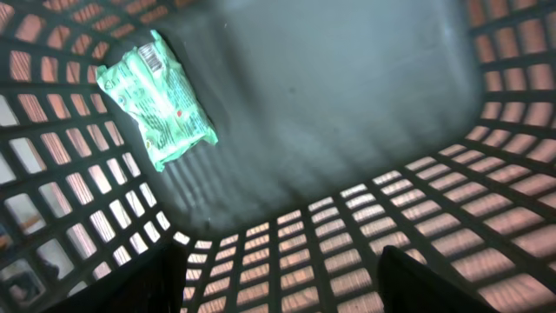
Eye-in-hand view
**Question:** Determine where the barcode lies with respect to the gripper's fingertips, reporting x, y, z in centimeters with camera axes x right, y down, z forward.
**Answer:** (-12.3, -13.4, 17.1)

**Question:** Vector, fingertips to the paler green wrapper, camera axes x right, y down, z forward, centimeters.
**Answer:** (-12.9, -10.6, 17.7)

